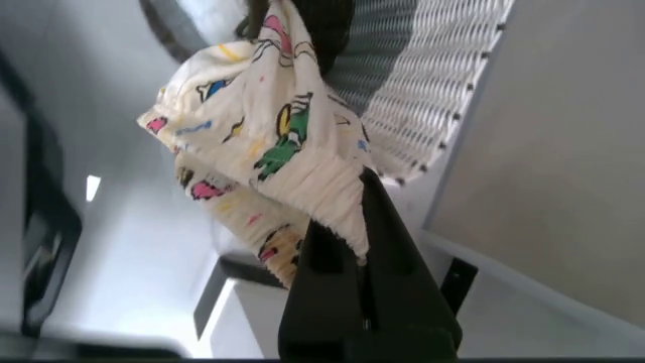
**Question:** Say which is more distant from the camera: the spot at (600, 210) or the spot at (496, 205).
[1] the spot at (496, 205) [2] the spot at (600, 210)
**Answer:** 1

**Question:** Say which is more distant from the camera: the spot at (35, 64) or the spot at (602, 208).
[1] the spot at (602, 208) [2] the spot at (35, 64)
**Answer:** 1

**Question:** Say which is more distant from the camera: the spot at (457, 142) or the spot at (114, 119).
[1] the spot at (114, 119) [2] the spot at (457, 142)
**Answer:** 2

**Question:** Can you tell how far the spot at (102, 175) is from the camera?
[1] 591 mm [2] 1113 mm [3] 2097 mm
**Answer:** 1

